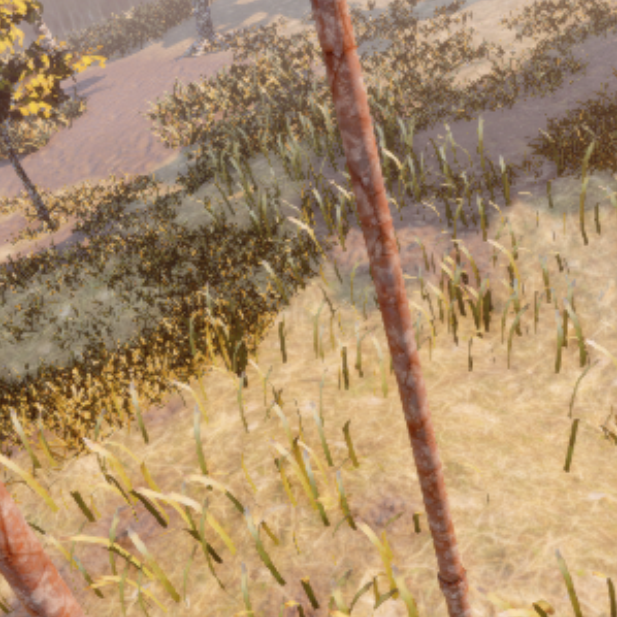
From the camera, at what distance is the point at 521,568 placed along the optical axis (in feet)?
19.2

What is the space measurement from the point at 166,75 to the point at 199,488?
1075 inches

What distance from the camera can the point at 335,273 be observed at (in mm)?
12063

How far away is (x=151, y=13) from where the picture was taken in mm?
44628

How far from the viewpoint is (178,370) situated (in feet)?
34.1

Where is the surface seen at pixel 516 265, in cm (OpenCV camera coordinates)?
(356, -71, 1102)

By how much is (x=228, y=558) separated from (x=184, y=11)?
132ft

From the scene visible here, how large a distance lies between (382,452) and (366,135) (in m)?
5.16

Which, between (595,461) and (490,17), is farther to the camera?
(490,17)

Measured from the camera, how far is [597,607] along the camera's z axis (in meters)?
5.32

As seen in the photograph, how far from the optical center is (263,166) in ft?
57.8

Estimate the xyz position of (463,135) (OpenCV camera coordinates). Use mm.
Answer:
(3552, -3878, 15051)

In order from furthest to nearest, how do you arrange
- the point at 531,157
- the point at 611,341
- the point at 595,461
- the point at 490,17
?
1. the point at 490,17
2. the point at 531,157
3. the point at 611,341
4. the point at 595,461

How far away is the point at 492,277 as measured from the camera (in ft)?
36.2

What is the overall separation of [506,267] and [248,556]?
19.5 feet

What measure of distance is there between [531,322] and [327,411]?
3621 millimetres

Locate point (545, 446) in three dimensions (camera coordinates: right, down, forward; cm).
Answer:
(288, 168, 766)

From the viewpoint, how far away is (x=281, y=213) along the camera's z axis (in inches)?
554

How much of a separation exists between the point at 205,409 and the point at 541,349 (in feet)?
16.5

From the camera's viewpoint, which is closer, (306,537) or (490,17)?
(306,537)

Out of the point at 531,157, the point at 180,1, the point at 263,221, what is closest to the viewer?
the point at 531,157

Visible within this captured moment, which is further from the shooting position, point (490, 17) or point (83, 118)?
point (83, 118)

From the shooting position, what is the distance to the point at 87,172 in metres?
23.4
